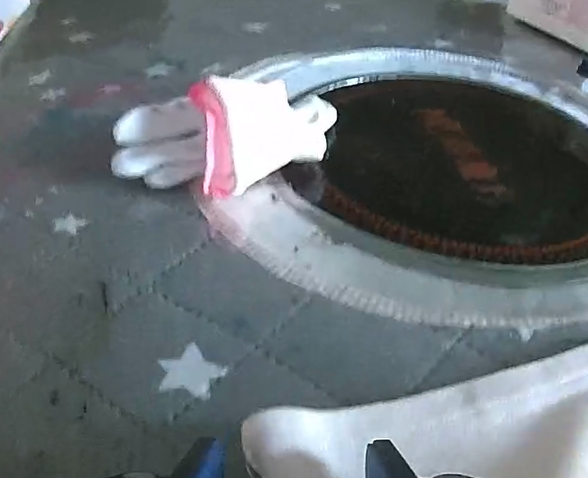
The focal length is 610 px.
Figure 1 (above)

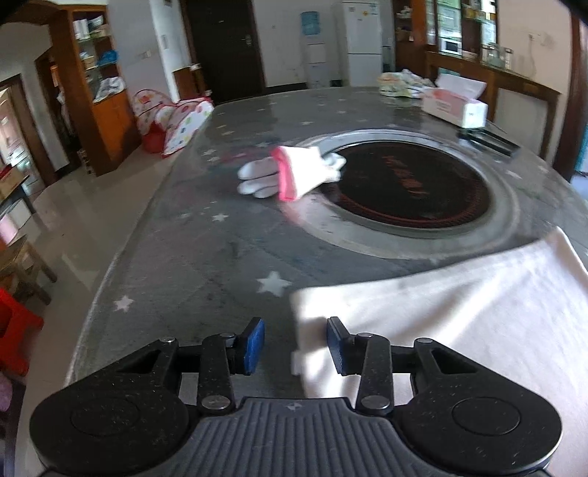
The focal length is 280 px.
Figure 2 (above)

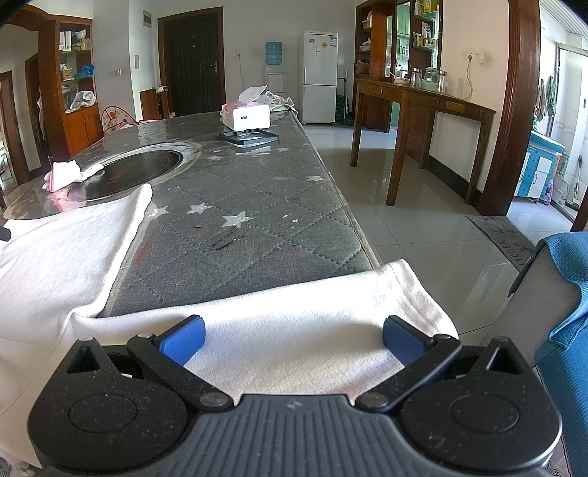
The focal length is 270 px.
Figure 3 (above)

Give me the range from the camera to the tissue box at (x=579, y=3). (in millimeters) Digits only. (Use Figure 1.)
501
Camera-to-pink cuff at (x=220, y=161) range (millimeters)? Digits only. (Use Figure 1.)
290
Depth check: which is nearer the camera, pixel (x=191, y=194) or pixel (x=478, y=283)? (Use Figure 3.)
pixel (x=191, y=194)
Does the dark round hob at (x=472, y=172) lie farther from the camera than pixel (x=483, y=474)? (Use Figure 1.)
yep
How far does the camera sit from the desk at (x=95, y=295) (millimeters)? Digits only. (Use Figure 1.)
247
